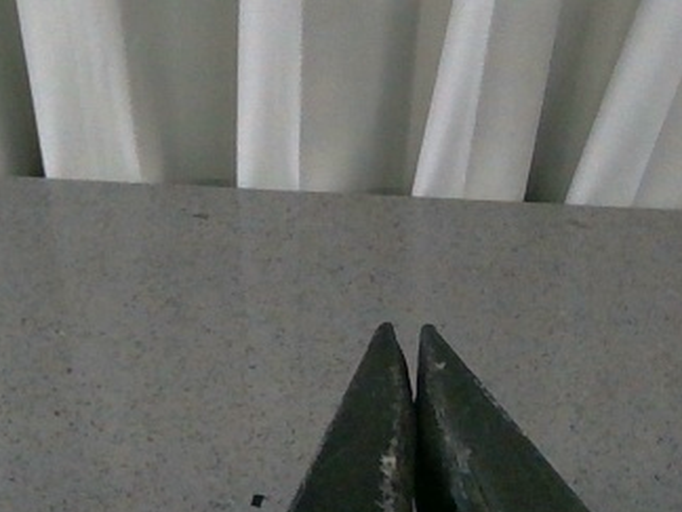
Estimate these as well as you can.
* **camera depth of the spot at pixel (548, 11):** 544 mm
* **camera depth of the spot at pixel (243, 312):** 532 mm
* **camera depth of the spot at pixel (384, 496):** 73 mm
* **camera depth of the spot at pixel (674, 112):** 595 mm
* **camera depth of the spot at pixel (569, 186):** 657 mm
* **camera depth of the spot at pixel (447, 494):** 78 mm
